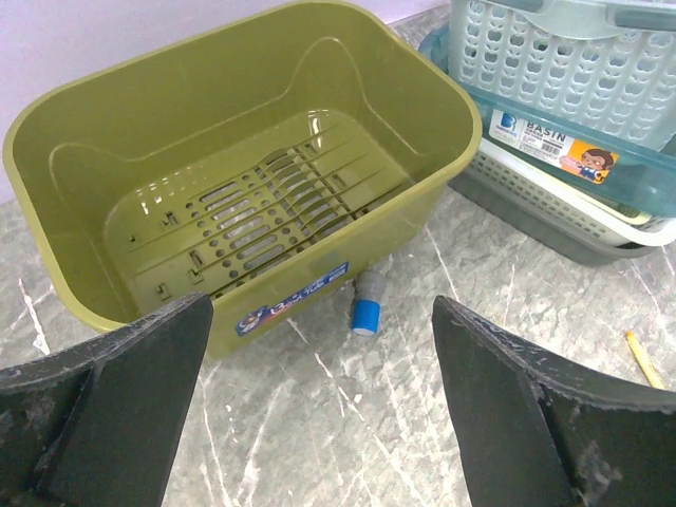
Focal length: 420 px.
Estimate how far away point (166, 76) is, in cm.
42.8
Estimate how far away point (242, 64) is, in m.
0.470
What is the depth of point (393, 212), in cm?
33.6
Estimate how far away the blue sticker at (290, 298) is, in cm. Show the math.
Physical size ~ 11.8 cm
Opposite edges: (237, 330), (348, 264)
Size in the image = sqrt((348 - 237)**2 + (330 - 264)**2) = 129 px
Distance from the camera = focal length * physical size / size in the image = 420 * 11.8 / 129 = 38.4 cm
